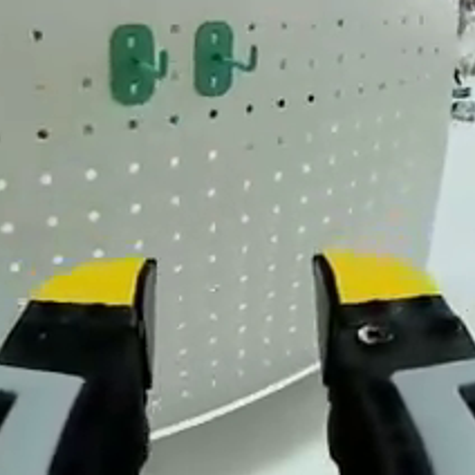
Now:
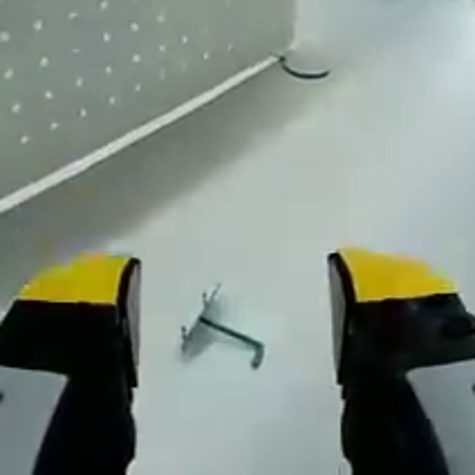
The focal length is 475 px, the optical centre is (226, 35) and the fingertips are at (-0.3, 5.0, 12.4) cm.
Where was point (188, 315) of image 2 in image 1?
out of view
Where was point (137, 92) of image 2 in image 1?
[265, 344]
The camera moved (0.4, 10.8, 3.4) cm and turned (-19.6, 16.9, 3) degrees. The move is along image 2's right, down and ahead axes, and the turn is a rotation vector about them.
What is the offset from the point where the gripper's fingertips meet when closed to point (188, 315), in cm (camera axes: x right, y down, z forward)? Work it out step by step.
Same point in image 1: out of view, so can't triangulate
Estimated depth ≈ 23.4 cm
Right of the camera ≈ -2.2 cm
Down from the camera ≈ 15.8 cm
Offset = (right, down, depth) − fingertips = (-2.2, 15.8, 23.4) − (-0.3, 5.0, 12.4) = (-1.9, 10.8, 11.0) cm
Between the fingers? no
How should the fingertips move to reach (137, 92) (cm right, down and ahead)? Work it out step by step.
Same point in image 1: (265, 344)
Lens distortion: too large to triangulate
Estimated depth ≈ 37.0 cm
Right of the camera = (x − centre x) × depth / focal length = (137 − 226) × 37.0 / 475 = -6.9 cm
Down from the camera = (y − centre y) × depth / focal length = (92 − 35) × 37.0 / 475 = 4.4 cm
Offset = (right, down, depth) − fingertips = (-6.9, 4.4, 37.0) − (-0.3, 5.0, 12.4) = (-6.6, -0.6, 24.6) cm
Between the fingers? no
